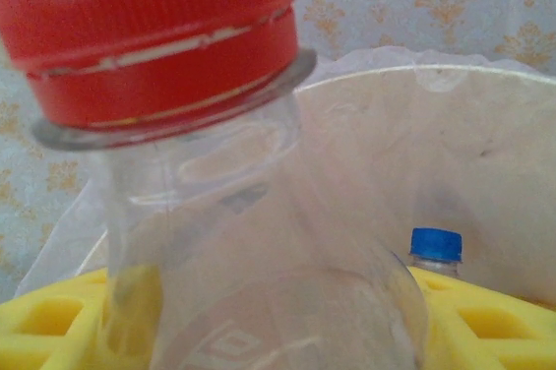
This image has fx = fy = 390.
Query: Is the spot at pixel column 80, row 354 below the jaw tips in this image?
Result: Yes.
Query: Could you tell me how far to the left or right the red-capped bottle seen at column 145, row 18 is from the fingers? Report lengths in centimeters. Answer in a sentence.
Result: The horizontal offset in the image from the tool tip to the red-capped bottle seen at column 145, row 18 is 2.7 centimeters left.
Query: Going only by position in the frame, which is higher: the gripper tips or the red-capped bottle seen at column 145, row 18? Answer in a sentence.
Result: The red-capped bottle seen at column 145, row 18 is higher in the frame.
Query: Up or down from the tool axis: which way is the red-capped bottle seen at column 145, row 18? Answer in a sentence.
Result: To aim directly at the red-capped bottle seen at column 145, row 18, the end effector must shift, in its own frame, up.
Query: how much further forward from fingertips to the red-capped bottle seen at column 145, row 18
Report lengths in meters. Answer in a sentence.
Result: The forward offset of the red-capped bottle seen at column 145, row 18 from the gripper's fingertips along the gripper's axis is 0.013 meters.
